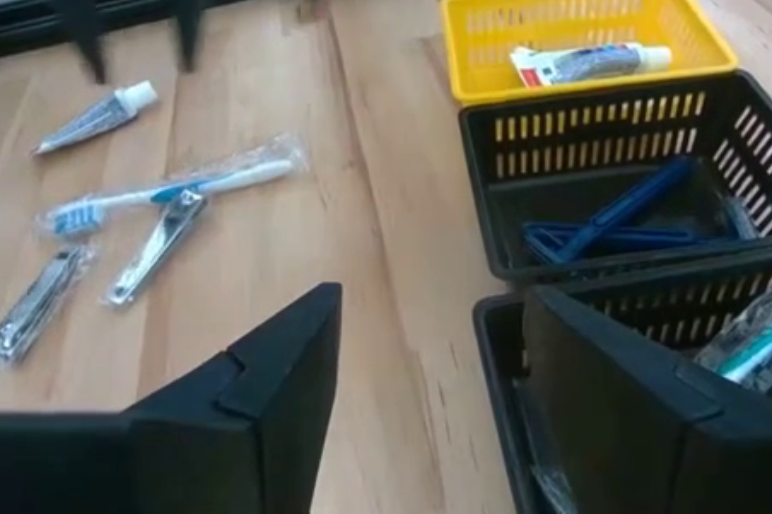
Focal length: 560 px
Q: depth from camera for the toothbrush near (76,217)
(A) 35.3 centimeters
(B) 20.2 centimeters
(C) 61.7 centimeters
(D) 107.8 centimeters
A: A
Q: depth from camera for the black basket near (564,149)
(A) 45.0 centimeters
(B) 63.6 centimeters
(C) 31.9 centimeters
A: C
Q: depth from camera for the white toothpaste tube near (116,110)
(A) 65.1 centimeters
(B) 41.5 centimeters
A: B
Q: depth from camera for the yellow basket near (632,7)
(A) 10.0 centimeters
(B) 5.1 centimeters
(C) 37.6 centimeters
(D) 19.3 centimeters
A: C
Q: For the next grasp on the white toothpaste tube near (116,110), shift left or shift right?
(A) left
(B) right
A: A
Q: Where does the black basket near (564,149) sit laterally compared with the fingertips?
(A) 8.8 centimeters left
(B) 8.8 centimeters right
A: B
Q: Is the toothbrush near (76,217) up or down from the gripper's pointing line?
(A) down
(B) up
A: A
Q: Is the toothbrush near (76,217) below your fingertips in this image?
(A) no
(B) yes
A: A
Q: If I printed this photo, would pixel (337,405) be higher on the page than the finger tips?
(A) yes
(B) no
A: B
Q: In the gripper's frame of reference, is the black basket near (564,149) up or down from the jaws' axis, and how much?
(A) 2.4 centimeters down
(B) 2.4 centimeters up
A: A
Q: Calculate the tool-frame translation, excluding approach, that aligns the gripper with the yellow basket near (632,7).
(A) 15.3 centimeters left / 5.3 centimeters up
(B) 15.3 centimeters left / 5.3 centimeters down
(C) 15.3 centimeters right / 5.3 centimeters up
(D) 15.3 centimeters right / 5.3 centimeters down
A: C
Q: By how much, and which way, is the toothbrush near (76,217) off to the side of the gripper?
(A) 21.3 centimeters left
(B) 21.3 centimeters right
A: A
